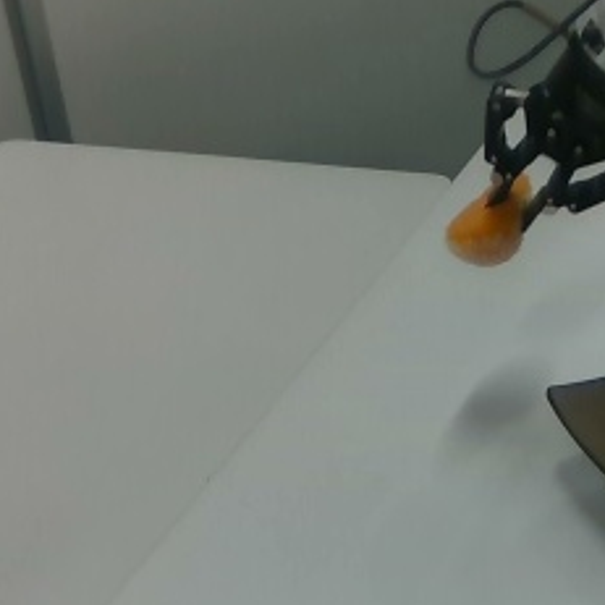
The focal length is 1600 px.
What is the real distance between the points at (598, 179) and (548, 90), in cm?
9.6
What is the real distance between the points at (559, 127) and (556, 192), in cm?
6.3
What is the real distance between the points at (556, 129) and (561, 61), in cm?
5.3
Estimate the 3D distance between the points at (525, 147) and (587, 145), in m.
0.050
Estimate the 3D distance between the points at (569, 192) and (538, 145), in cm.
5.6
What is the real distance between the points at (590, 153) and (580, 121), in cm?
5.2
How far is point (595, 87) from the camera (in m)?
1.180
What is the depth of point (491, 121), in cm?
124.8
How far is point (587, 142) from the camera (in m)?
1.242
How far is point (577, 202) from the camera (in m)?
1.286
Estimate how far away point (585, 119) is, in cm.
119.9
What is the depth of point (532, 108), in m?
1.233
